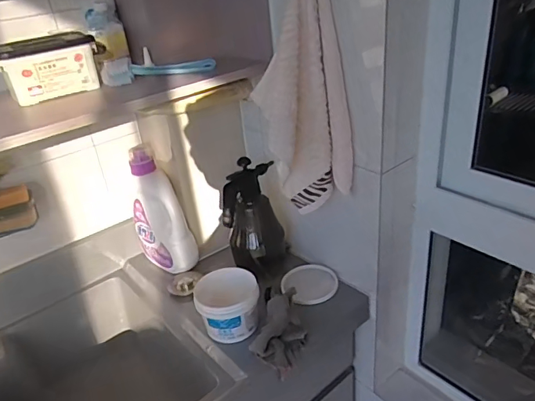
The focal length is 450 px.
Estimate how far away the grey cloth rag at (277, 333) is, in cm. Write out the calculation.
Opposite edges: (294, 287), (271, 367)
Real size across the line of sight: about 15.7 cm
Size in the image = sqrt((294 - 271)^2 + (367 - 287)^2) = 83 px
Depth = focal length * real size / size in the image = 450 * 15.7 / 83 = 85.1 cm
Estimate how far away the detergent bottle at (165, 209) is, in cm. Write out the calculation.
Opposite edges: (130, 148), (182, 272)
Real size across the line of sight: about 32.4 cm
Size in the image = sqrt((182 - 130)^2 + (272 - 148)^2) = 134 px
Depth = focal length * real size / size in the image = 450 * 32.4 / 134 = 108.8 cm
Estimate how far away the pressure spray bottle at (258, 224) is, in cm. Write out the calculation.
Opposite edges: (243, 156), (264, 276)
Real size across the line of sight: about 28.3 cm
Size in the image = sqrt((264 - 243)^2 + (276 - 156)^2) = 122 px
Depth = focal length * real size / size in the image = 450 * 28.3 / 122 = 104.4 cm
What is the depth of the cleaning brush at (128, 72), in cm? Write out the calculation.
Opposite edges: (100, 76), (213, 59)
Real size across the line of sight: about 22.6 cm
Size in the image = sqrt((213 - 100)^2 + (76 - 59)^2) = 114 px
Depth = focal length * real size / size in the image = 450 * 22.6 / 114 = 89.2 cm
